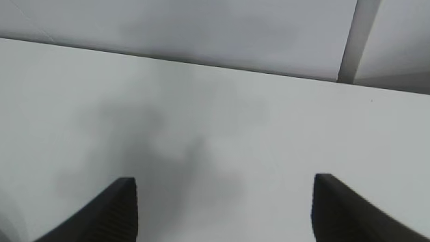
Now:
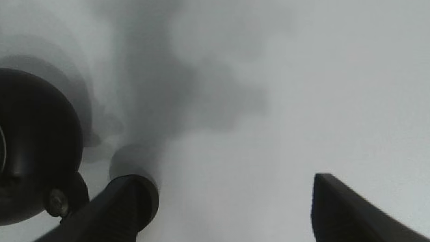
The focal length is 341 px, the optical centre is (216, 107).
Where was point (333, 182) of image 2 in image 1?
on the gripper
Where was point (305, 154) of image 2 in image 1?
out of view
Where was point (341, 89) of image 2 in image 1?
out of view
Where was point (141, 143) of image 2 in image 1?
out of view
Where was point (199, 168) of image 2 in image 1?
out of view
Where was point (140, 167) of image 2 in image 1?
out of view
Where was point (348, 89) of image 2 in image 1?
out of view
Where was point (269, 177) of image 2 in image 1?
out of view
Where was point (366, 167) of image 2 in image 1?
out of view
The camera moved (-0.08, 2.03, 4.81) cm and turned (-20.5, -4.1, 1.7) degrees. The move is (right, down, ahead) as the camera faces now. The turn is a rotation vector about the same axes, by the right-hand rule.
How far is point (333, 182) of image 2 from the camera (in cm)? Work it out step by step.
Match in image 1: it moves with the camera, so can't triangulate
Estimated depth ≈ 10.9 cm
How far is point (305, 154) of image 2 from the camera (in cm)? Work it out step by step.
Match in image 1: out of view, so can't triangulate
Estimated depth ≈ 29.1 cm
